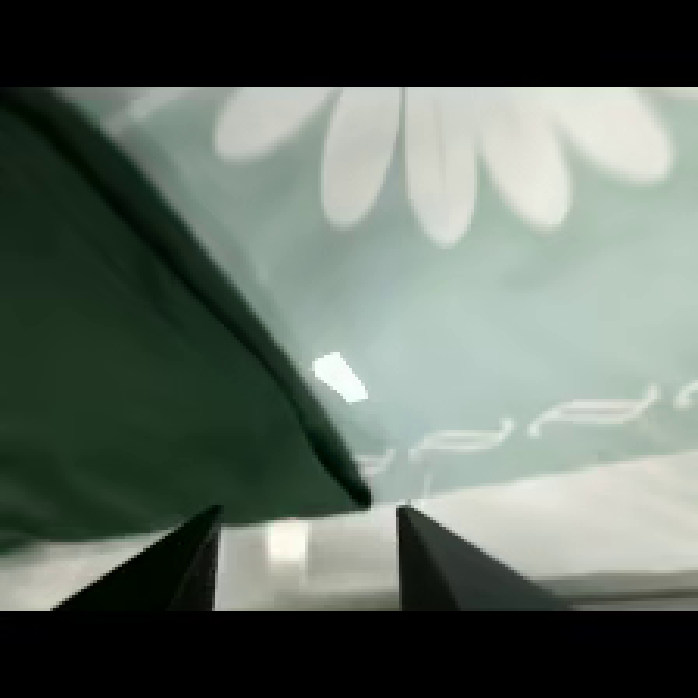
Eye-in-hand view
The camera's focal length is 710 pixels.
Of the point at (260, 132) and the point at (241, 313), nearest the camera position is the point at (260, 132).
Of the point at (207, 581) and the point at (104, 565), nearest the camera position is the point at (207, 581).
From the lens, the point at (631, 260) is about 16.1 centimetres away.
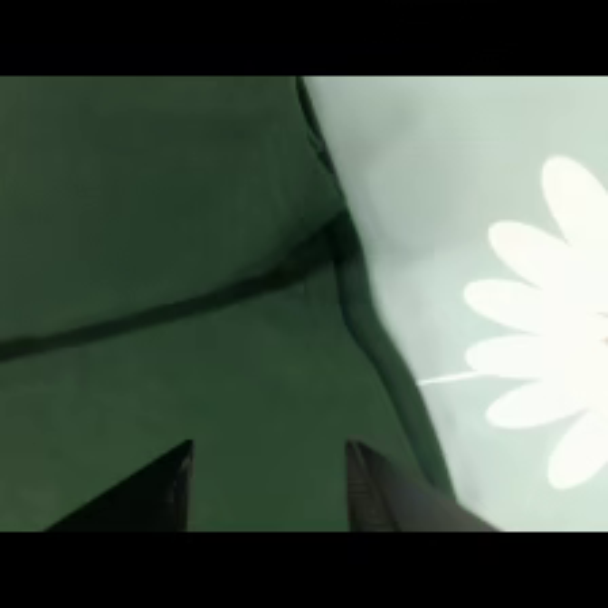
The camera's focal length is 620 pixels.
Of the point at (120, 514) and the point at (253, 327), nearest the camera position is the point at (120, 514).
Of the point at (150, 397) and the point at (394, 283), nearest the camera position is the point at (394, 283).
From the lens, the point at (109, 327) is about 27.0 centimetres away.
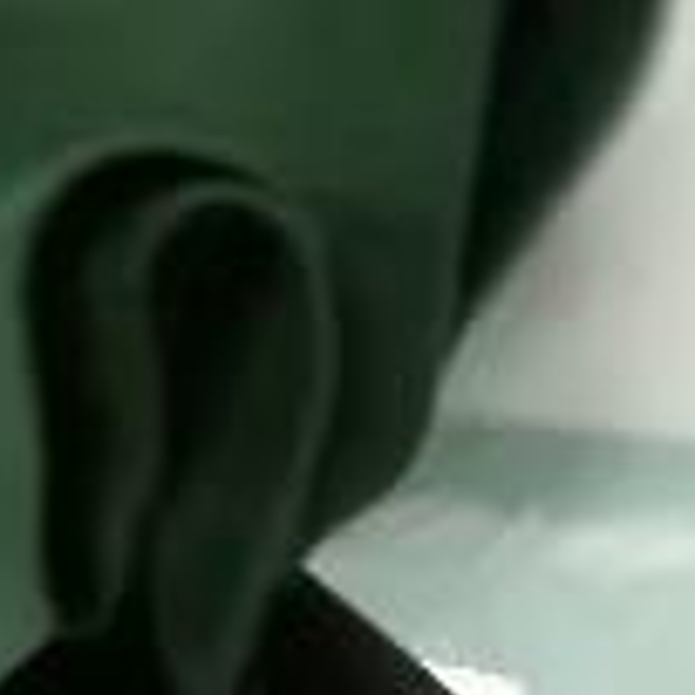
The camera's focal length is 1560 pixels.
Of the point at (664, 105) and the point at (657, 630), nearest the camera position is the point at (664, 105).
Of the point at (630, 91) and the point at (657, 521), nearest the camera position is the point at (630, 91).
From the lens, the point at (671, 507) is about 23.9 centimetres away.
